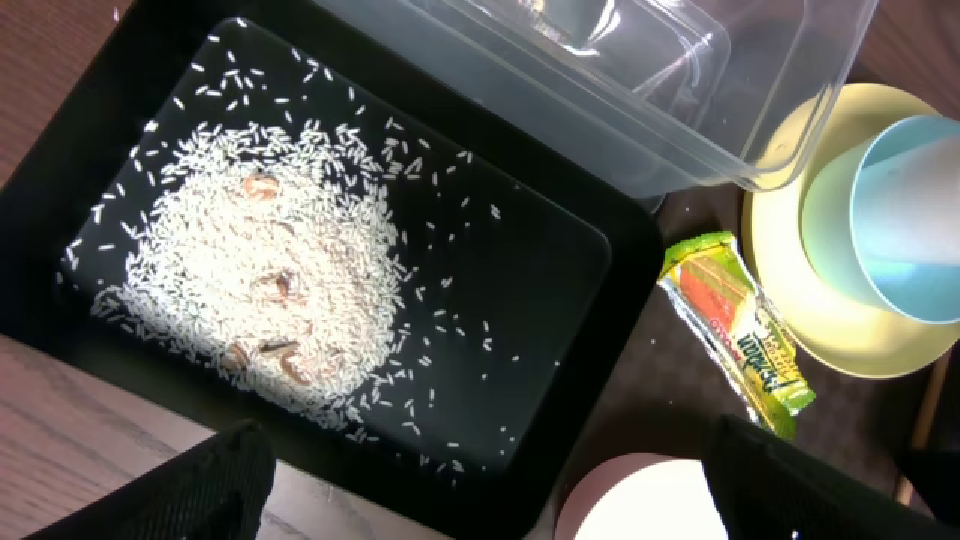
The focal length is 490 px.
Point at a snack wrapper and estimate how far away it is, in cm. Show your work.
Pixel: (725, 308)
Edge pixels: (711, 354), (779, 314)
Span in pixels = sqrt((779 - 711)**2 + (354 - 314)**2) = 79 px
Physical span ~ 4.9 cm
Depth = focal length * physical span / span in pixels = 490 * 4.9 / 79 = 30.4 cm
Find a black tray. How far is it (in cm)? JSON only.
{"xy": [555, 267], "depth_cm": 28.1}
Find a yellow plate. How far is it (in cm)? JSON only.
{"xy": [867, 342], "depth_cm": 31.7}
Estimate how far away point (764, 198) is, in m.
0.302
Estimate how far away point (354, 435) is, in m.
0.255
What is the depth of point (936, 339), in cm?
32.1
